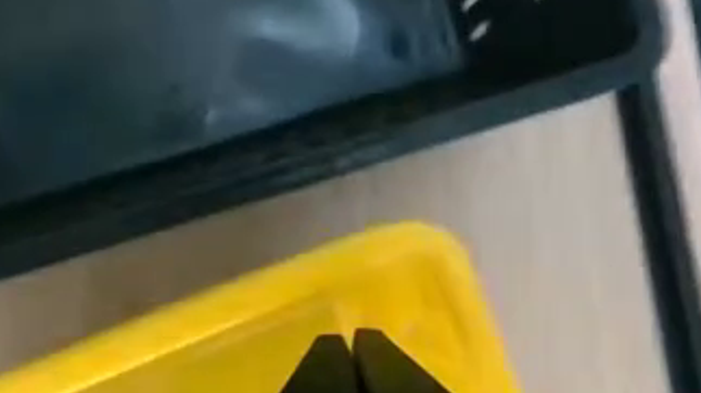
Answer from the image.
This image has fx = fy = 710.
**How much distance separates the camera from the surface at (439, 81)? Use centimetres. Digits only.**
17.8

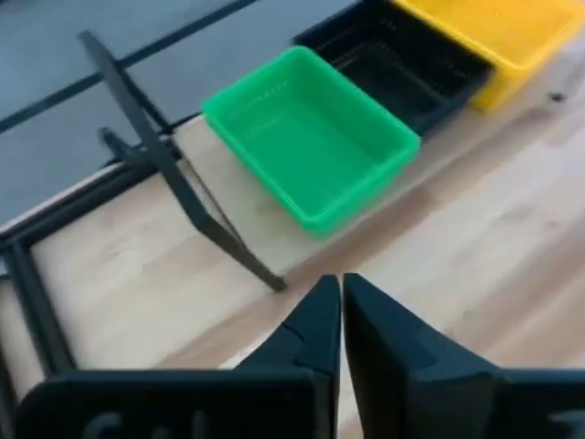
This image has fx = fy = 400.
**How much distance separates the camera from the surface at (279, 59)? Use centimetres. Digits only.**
36.7

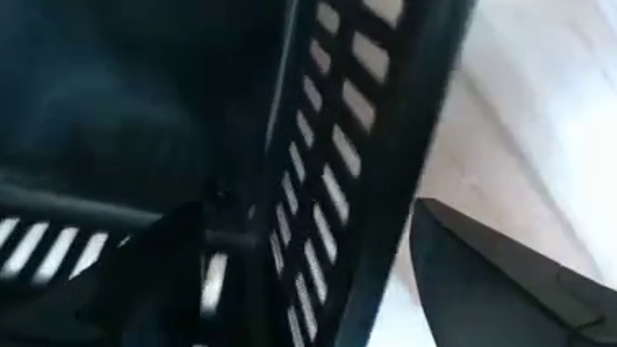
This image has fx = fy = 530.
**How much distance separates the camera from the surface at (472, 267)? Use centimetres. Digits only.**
8.5

